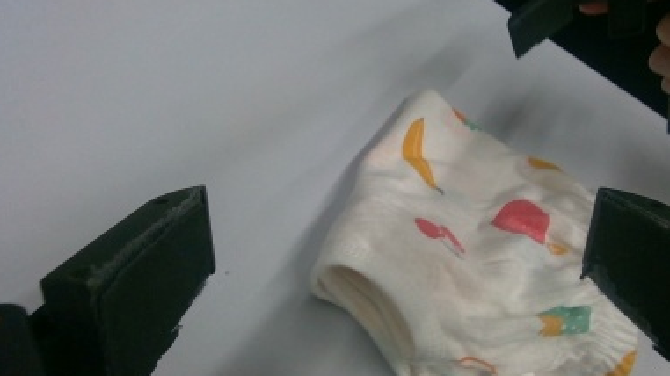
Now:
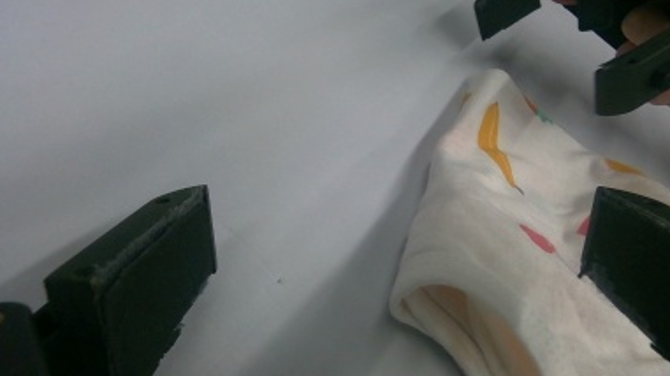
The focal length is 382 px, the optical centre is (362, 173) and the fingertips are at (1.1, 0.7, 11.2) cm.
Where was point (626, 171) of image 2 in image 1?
[544, 167]
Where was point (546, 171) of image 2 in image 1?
[470, 172]
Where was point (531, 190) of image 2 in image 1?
[453, 190]
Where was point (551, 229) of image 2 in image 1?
[466, 221]
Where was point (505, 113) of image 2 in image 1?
[431, 126]
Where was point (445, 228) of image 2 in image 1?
[348, 224]
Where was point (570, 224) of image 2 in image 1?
[486, 216]
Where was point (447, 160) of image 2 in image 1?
[366, 171]
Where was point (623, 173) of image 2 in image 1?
[540, 169]
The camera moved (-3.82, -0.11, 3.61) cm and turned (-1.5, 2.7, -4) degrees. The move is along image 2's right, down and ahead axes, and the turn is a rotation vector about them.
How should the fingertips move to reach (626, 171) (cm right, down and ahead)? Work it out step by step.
Same point in image 1: (544, 167)
Lens distortion: small
Corrected for the turn = (544, 167) rotated by (1.5, -2.7, 4) degrees = (523, 169)
Parallax in x = 523 - 626 = -103 px
Pixels from centre = 523 - 362 = 161 px
Depth = (focal length · move right - pixels from centre · move ahead) / parallax = (382 · (-3.82) - 161 · 3.61) / (-103) = (-1459.24 - 581.21) / (-103) = -2040.45 / (-103) = 19.8 cm
Right of the camera ≈ 13.9 cm
Down from the camera ≈ -0.1 cm
From the fingertips = (right, down, depth) - fingertips = (13.9, -0.1, 19.8) - (1.1, 0.7, 11.2) = (12.8, -0.8, 8.6) cm
Between the fingers? no
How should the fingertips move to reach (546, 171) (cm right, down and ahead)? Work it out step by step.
Same point in image 1: (470, 172)
Lens distortion: small
Corrected for the turn = (470, 172) rotated by (1.5, -2.7, 4) degrees = (451, 169)
Parallax in x = 451 - 546 = -95 px
Pixels from centre = 451 - 362 = 89 px
Depth = (focal length · move right - pixels from centre · move ahead) / parallax = (382 · (-3.82) - 89 · 3.61) / (-95) = (-1459.24 - 321.29) / (-95) = -1780.53 / (-95) = 18.7 cm
Right of the camera = (x - centre x) · depth / focal length = (546 - 362) · 18.7 / 382 = 9.0 cm
Down from the camera = (y - centre y) · depth / focal length = (171 - 173) · 18.7 / 382 = -0.1 cm
From the fingertips = (right, down, depth) - fingertips = (9.0, -0.1, 18.7) - (1.1, 0.7, 11.2) = (7.9, -0.8, 7.5) cm
Between the fingers? no
